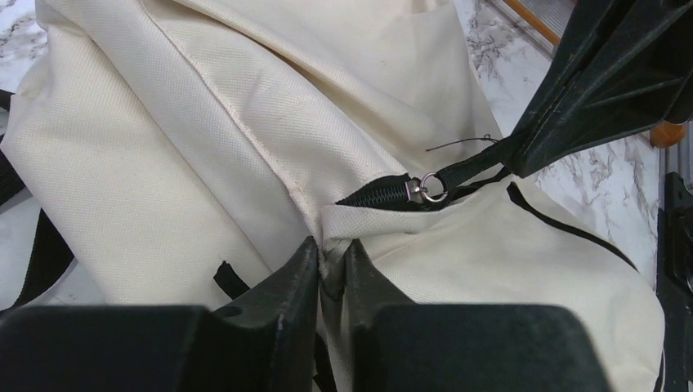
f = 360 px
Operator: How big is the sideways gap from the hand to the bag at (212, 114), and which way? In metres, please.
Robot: 0.052 to the left
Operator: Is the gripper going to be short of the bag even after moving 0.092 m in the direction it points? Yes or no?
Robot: no
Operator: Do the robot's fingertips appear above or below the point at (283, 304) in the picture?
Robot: above
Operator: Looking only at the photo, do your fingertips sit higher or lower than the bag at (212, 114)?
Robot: lower
